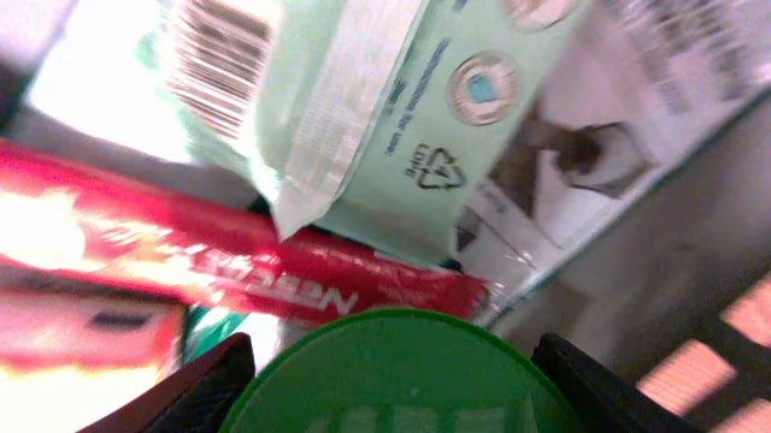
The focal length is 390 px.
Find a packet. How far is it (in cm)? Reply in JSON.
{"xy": [98, 227], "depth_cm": 8.3}
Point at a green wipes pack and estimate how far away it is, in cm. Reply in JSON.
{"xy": [354, 100], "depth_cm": 7.5}
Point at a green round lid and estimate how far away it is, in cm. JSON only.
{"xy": [398, 371], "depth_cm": 7.2}
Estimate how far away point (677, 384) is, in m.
0.132
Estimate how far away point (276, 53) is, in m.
0.070
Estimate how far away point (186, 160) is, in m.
0.090
